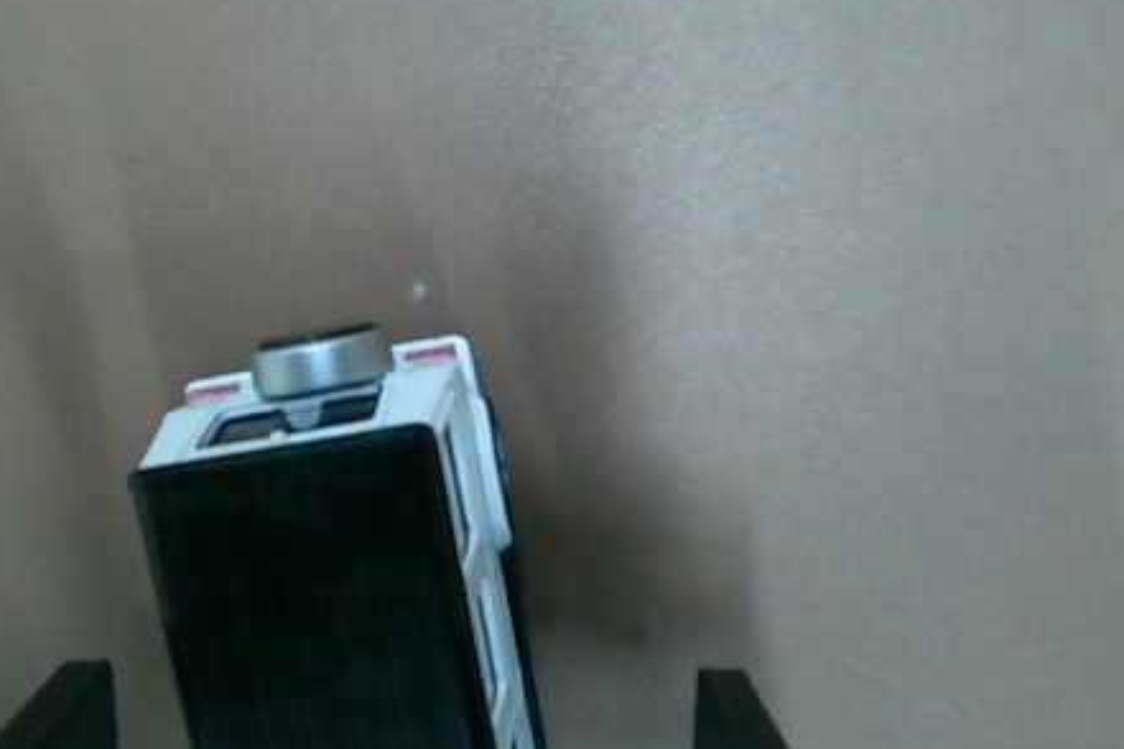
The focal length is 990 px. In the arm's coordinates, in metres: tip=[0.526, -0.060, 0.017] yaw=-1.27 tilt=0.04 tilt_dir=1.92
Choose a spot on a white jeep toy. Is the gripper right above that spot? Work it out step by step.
White jeep toy: at (342, 650)
Going straight down, the gripper lands at: (415, 693)
Offset right in the image ≈ -0.006 m
Offset up in the image ≈ 0.023 m
Image right, in the arm's axes = (cos(yaw), sin(yaw)) = (cos(-1.27), sin(-1.27)) = (0.296, -0.955)
Image up, in the arm's axes = (-sin(yaw), cos(yaw)) = (0.955, 0.296)
Move = offset right * image right + offset up * image up = -0.006 * (0.296, -0.955) + 0.023 * (0.955, 0.296) = (0.020, 0.013) m
Goal = tip + move = (0.526, -0.060) + (0.020, 0.013) = (0.546, -0.047) m
Distance to move = sqrt(0.020^2 + 0.013^2) = 0.024 m
Lined up (within 0.02 m)? 0.024 >= 0.02, so no
